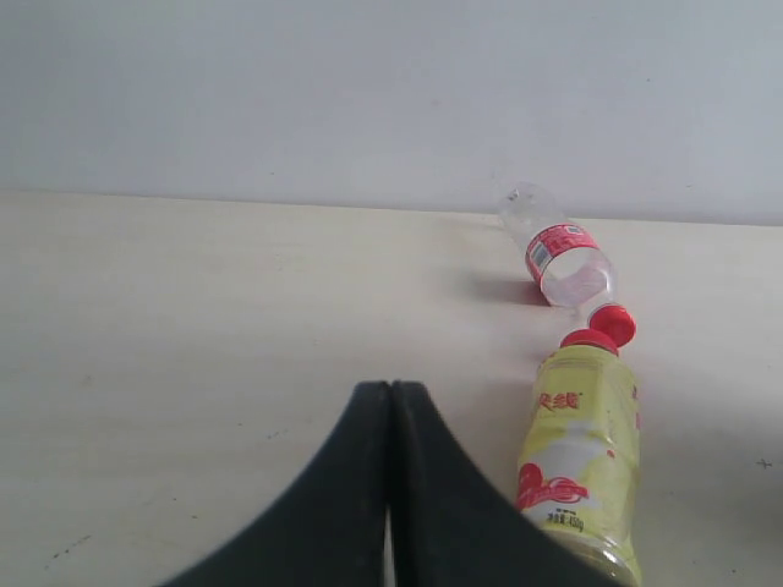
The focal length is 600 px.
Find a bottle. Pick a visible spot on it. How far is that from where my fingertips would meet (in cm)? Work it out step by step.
Where the fingertips would meet: at (397, 426), depth ≈ 12.0 cm
Bottle: at (580, 449), depth ≈ 31.1 cm
Ahead = object depth - fingertip depth = 31.1 - 12.0 = 19.1 cm
Right of the fingertips ≈ 9.6 cm
Down from the fingertips ≈ 6.2 cm
Distance = sqrt(ahead^2 + right^2 + down^2) = sqrt(19.1^2 + 9.6^2 + 6.2^2) = 22.3 cm
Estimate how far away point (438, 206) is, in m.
0.71
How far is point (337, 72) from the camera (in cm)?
61.7
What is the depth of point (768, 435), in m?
0.42
